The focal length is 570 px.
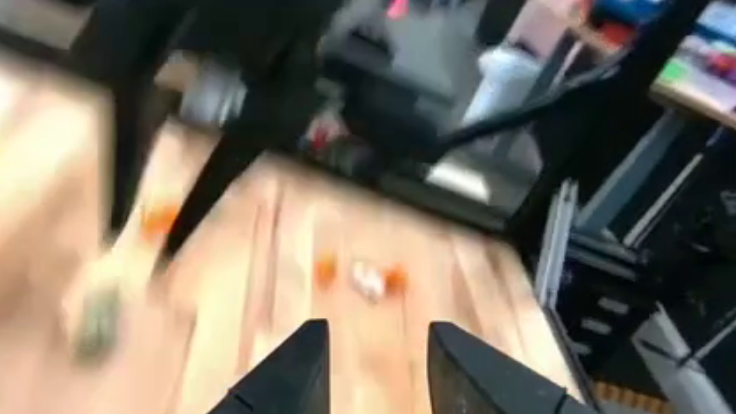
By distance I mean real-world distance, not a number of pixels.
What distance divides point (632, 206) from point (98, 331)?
2.564 m

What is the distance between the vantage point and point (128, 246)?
17.27 inches

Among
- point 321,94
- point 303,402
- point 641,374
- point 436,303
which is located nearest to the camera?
point 303,402

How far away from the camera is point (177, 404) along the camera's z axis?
1.119 ft

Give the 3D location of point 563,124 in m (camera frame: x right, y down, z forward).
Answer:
(0.218, -0.091, 0.665)

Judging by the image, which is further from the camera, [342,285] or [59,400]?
[342,285]

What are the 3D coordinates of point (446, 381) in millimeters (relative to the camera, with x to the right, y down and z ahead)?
(13, 28, 91)

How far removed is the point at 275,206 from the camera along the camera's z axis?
0.583 m

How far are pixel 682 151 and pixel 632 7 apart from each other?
0.605 metres

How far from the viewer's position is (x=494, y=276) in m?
0.664

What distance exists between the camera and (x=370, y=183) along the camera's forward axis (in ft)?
2.264

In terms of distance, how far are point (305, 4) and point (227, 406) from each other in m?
0.130

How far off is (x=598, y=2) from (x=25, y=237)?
2.453 metres

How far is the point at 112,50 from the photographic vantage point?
0.197m

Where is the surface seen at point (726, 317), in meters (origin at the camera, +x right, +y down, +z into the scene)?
(1.575, 0.492, 2.591)

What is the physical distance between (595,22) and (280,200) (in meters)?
2.221

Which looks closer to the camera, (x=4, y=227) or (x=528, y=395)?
(x=528, y=395)

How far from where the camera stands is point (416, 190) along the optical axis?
2.365ft

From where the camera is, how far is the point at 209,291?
17.29 inches

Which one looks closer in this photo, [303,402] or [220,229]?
[303,402]

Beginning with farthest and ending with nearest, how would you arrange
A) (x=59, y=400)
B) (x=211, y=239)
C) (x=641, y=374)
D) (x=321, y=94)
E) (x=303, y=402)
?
(x=641, y=374) > (x=211, y=239) > (x=59, y=400) > (x=321, y=94) > (x=303, y=402)

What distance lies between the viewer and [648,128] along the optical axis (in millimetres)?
2367

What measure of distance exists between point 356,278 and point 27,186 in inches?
11.43
